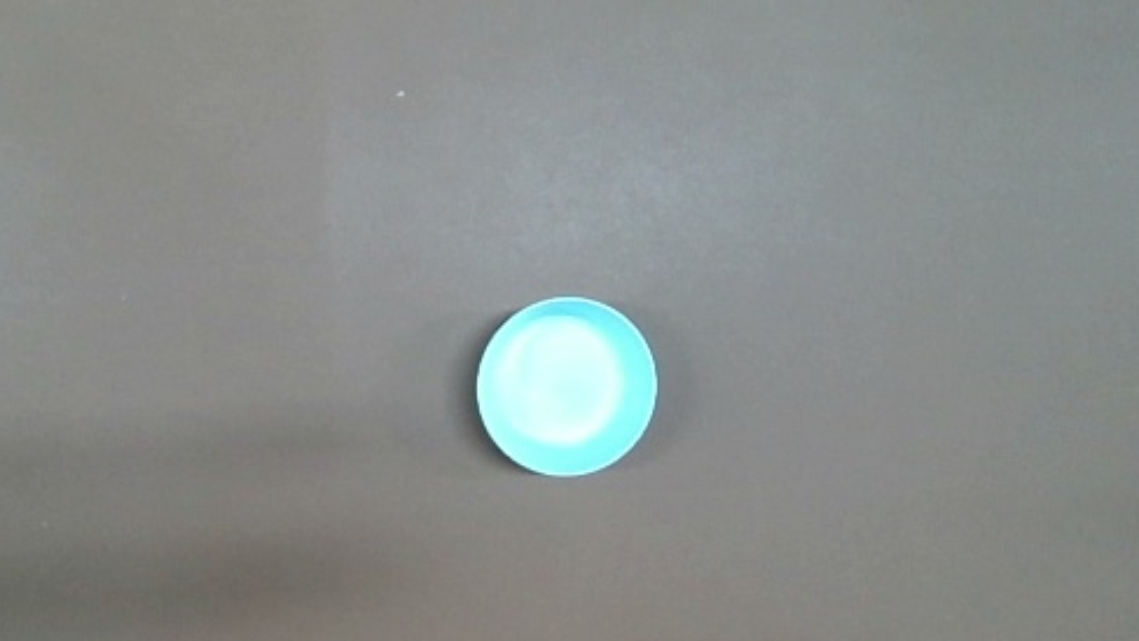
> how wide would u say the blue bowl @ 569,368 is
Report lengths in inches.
4.7
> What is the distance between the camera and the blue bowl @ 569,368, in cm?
62.6
